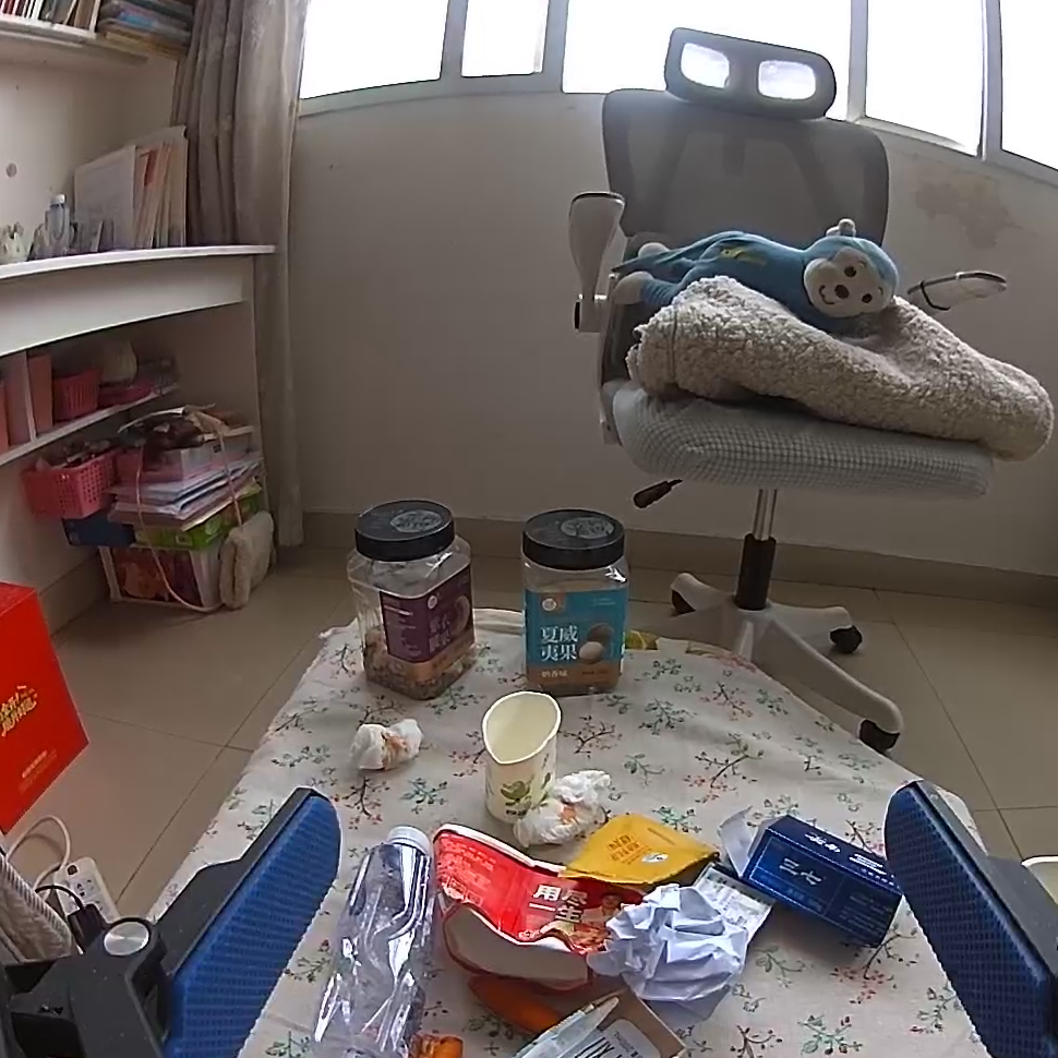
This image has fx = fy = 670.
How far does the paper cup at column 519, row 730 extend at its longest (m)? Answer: 0.094
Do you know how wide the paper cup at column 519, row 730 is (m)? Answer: 0.048
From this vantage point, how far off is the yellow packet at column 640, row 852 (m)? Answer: 0.433
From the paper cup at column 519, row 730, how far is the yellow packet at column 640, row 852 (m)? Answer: 0.127
